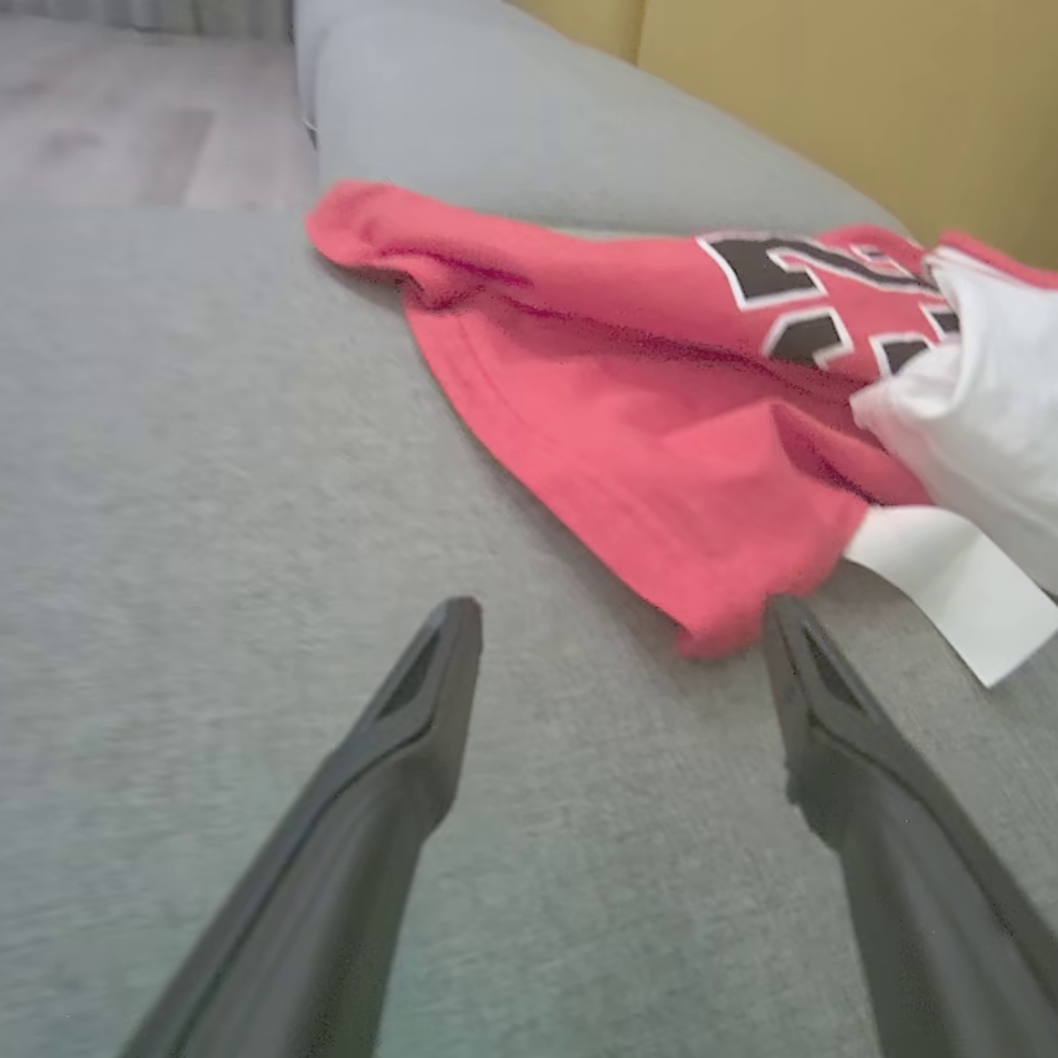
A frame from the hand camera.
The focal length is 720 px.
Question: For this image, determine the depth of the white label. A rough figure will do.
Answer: 19cm

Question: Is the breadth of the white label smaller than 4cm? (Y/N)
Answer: Y

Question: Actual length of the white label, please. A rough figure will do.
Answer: 5cm

